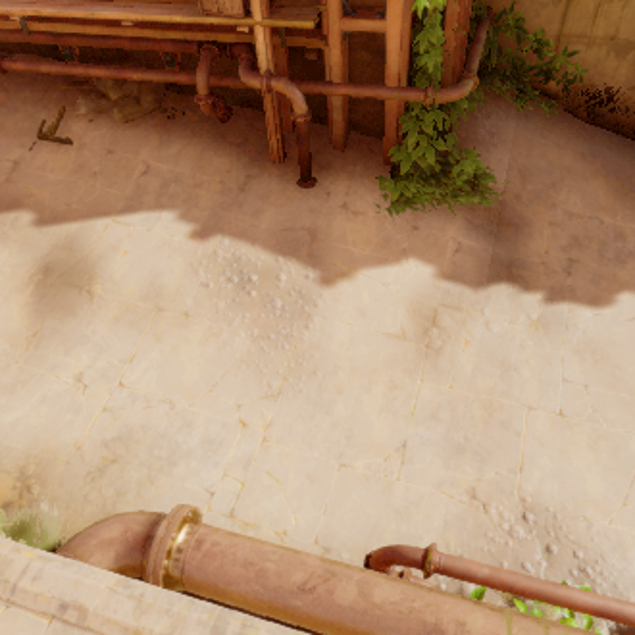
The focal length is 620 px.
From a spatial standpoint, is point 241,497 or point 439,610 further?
point 241,497

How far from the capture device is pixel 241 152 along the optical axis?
27.5 ft

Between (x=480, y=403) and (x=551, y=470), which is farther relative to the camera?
(x=480, y=403)

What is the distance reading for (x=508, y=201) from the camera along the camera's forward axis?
8.23 metres

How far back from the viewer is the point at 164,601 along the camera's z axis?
3.61 meters

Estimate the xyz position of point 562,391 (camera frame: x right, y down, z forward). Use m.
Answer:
(2.59, 0.81, 6.61)

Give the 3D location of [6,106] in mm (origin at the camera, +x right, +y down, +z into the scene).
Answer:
(-4459, -2984, 8808)

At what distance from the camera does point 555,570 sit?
537 centimetres

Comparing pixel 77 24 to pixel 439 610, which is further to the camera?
pixel 77 24

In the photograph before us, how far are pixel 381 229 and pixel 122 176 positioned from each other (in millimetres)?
3514

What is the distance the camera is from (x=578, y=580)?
5.32 metres

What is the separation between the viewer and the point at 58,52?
885 cm

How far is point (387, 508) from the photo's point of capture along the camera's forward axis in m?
5.77

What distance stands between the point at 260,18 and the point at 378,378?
4.15 meters

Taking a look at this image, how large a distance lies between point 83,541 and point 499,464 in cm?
389

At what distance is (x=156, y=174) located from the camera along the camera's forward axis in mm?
8250

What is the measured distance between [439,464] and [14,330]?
4.84 metres

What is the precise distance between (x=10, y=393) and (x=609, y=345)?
6.52m

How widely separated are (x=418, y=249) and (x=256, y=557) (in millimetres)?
4474

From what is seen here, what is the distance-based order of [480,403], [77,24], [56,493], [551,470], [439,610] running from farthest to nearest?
[77,24]
[480,403]
[551,470]
[56,493]
[439,610]

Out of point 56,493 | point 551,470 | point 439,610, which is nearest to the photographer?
point 439,610

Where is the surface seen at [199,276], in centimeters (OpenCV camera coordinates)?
(-143, -47, 735)

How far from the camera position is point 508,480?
5951 millimetres
